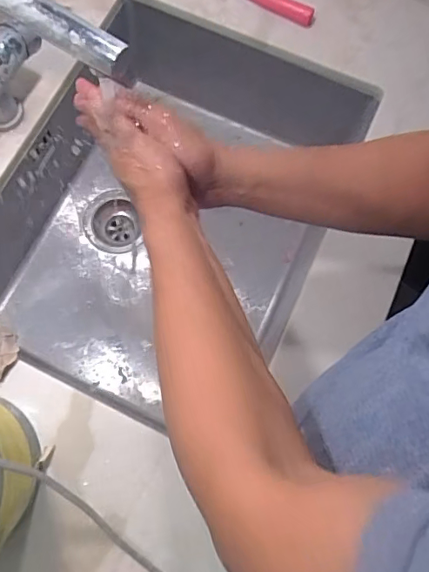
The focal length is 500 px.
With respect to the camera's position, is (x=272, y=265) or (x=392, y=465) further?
(x=272, y=265)

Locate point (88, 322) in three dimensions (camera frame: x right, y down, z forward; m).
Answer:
(-0.209, 0.059, 0.807)

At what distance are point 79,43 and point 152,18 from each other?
0.448m

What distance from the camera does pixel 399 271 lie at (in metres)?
0.636

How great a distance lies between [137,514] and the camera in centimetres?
54.7

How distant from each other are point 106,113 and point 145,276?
1.436ft

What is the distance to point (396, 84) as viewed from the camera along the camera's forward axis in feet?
2.311

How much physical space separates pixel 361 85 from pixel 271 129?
0.675ft

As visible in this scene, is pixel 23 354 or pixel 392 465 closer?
pixel 392 465

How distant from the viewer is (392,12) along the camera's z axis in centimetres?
71.6

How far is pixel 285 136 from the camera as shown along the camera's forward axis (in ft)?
2.900

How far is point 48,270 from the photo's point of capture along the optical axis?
822mm

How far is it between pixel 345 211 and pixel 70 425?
0.369 meters

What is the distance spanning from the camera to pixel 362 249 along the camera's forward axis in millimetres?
638

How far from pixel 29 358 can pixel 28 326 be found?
5.0 centimetres

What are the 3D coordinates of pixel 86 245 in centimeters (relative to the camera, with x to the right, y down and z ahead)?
(-22.3, -7.0, 84.2)

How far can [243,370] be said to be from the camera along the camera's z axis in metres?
0.319

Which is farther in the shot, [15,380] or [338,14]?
[338,14]

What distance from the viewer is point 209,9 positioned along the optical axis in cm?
71.1

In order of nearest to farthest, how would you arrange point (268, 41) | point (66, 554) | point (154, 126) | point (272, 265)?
1. point (154, 126)
2. point (66, 554)
3. point (268, 41)
4. point (272, 265)

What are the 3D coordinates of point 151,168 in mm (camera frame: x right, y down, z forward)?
(-52, -97, 400)

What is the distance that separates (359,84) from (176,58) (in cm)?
29.6

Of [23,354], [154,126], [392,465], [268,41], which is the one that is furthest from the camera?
[23,354]
